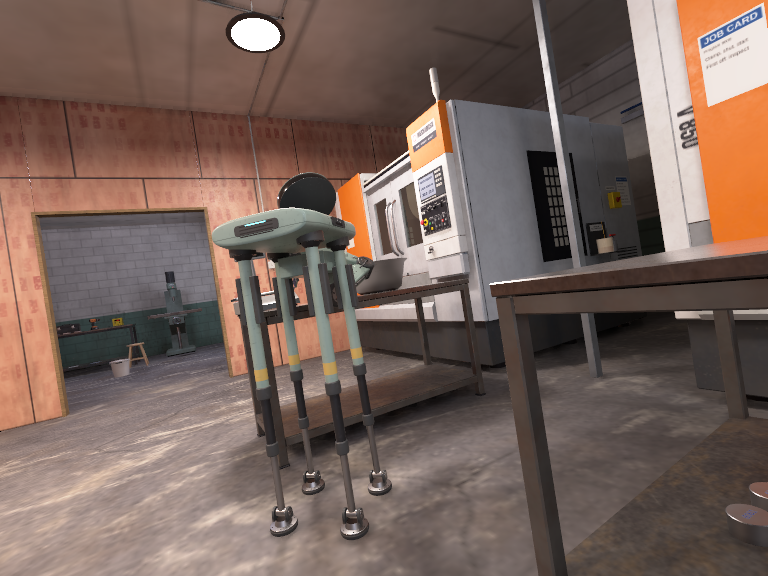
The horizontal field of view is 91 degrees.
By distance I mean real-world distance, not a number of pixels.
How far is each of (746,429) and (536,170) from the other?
2470 millimetres

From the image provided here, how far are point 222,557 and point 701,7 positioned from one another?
2.823 m

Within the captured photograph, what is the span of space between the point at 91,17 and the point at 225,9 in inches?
40.58

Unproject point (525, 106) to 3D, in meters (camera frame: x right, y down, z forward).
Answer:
(2.208, -2.833, 5.886)

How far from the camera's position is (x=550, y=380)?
255.7 cm

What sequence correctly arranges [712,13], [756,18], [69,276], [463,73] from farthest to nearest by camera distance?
[69,276] > [463,73] > [712,13] > [756,18]

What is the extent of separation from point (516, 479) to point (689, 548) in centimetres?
65.8

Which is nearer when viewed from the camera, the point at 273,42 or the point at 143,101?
the point at 273,42

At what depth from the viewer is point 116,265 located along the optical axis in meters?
9.150

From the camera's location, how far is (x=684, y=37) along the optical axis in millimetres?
1664

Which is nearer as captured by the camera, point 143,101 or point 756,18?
point 756,18

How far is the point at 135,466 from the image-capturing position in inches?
85.12

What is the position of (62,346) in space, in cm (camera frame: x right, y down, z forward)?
(-729.6, 132.8, 856.0)

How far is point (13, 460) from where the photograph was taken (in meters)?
2.628

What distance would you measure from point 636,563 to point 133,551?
1.574 meters

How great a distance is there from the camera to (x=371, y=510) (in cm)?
137.4

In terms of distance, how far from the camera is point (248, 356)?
2332 mm

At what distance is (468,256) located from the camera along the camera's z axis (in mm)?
2917

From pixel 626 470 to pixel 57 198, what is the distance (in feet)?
17.100

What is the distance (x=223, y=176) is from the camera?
4.693 m

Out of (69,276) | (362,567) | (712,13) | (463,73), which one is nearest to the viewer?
(362,567)

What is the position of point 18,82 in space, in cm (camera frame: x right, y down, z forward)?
(-349.8, -196.6, 360.9)

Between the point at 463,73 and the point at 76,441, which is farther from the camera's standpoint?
the point at 463,73
